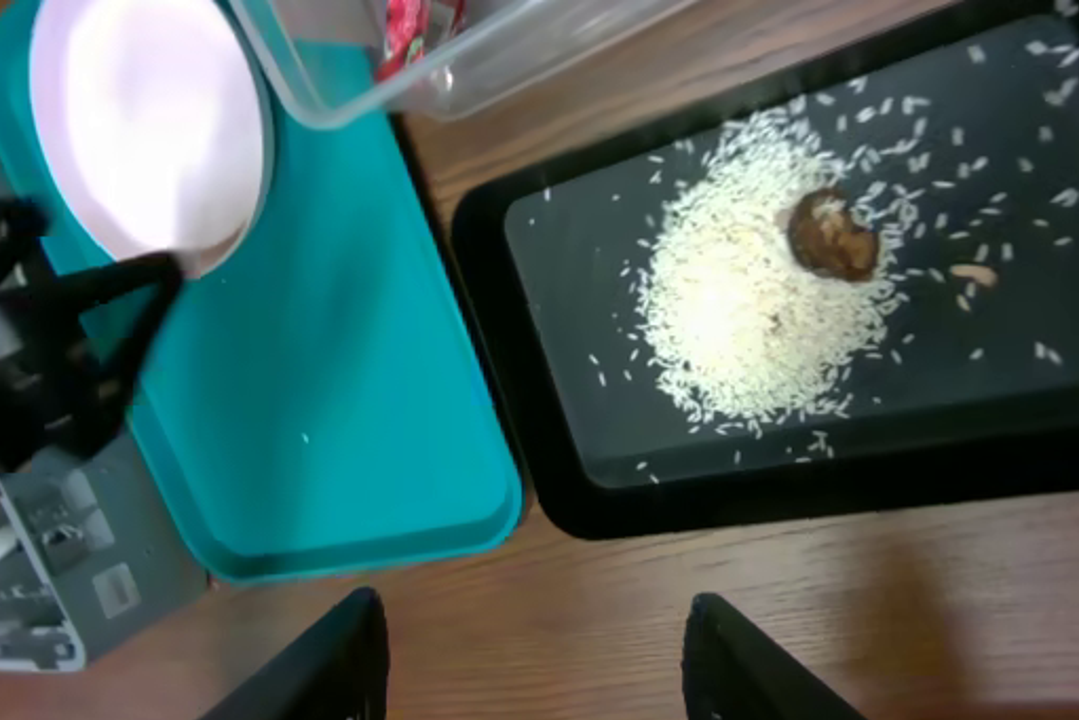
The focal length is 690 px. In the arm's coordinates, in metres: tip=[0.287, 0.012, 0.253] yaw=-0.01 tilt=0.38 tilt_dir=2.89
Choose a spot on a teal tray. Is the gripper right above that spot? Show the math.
Teal tray: pixel (315, 425)
Spot straight below the gripper: (733, 282)
Offset right in the picture ≈ -0.257 m
Offset up in the picture ≈ -0.119 m
Picture right, in the arm's axes = (cos(yaw), sin(yaw)) = (cos(-0.01), sin(-0.01)) = (1.000, -0.010)
Picture up, in the arm's axes = (-sin(yaw), cos(yaw)) = (0.010, 1.000)
Move = offset right * picture right + offset up * picture up = -0.257 * (1.000, -0.010) + (-0.119) * (0.010, 1.000) = (-0.258, -0.116) m
Goal = tip + move = (0.287, 0.012) + (-0.258, -0.116) = (0.029, -0.104) m
Length of the move = sqrt((-0.258)^2 + (-0.116)^2) = 0.283 m
Lined up (within 0.02 m)? 0.283 >= 0.02, so no
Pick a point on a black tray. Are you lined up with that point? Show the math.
Black tray: pixel (999, 429)
Spot straight below the gripper: (733, 282)
Offset right in the picture ≈ 0.121 m
Offset up in the picture ≈ -0.056 m
Picture right, in the arm's axes = (cos(yaw), sin(yaw)) = (cos(-0.01), sin(-0.01)) = (1.000, -0.010)
Picture up, in the arm's axes = (-sin(yaw), cos(yaw)) = (0.010, 1.000)
Move = offset right * picture right + offset up * picture up = 0.121 * (1.000, -0.010) + (-0.056) * (0.010, 1.000) = (0.120, -0.057) m
Goal = tip + move = (0.287, 0.012) + (0.120, -0.057) = (0.407, -0.045) m
Length of the move = sqrt(0.120^2 + (-0.057)^2) = 0.133 m
Lined up (within 0.02 m)? 0.133 >= 0.02, so no
